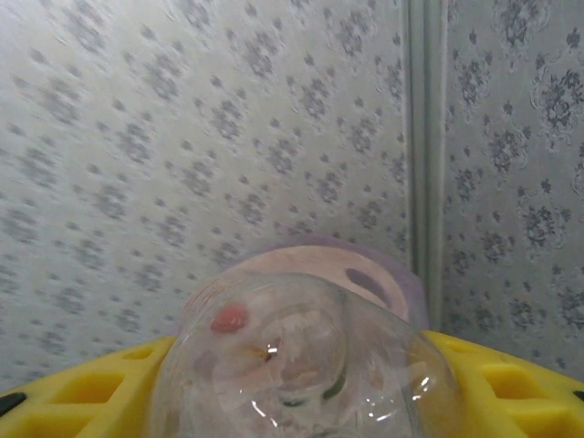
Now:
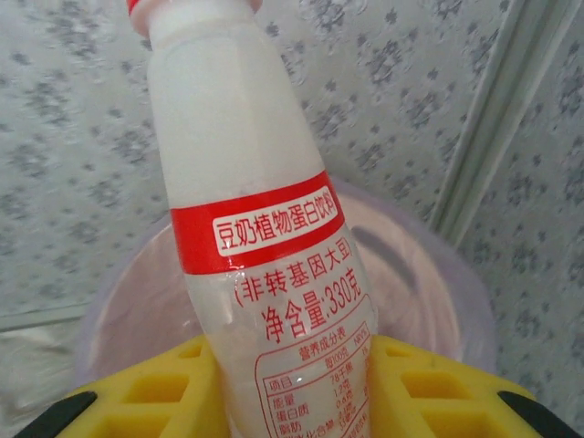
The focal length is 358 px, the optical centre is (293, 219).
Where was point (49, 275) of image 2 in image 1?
hidden
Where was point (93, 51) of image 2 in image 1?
[122, 213]
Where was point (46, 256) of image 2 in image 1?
hidden
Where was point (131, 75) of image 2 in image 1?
[148, 225]
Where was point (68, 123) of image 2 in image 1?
[102, 266]
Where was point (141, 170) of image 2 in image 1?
[157, 295]
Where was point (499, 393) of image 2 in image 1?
on the gripper
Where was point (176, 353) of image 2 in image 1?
on the gripper
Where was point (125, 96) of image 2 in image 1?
[144, 240]
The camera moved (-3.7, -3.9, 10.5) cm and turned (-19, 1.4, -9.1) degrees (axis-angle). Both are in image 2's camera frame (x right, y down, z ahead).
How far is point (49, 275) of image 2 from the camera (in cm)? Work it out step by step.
Match in image 1: hidden, so can't triangulate
Depth ≈ 55.7 cm
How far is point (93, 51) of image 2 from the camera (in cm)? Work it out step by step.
Match in image 1: (122, 213)
Lens distortion: small
Corrected for the turn = (122, 213) rotated by (19, -1.4, 9.1) degrees = (111, 57)
Disparity in x = 111 - 93 = 18 px
Pixels from centre = 111 - 293 = -182 px
Depth = (focal length × move right - pixels from centre × move ahead) / disparity = (358 × (-3.7) - (-182) × 10.5) / 18 = (-1324.6 - (-1911)) / 18 = 586.4 / 18 = 32.6 cm
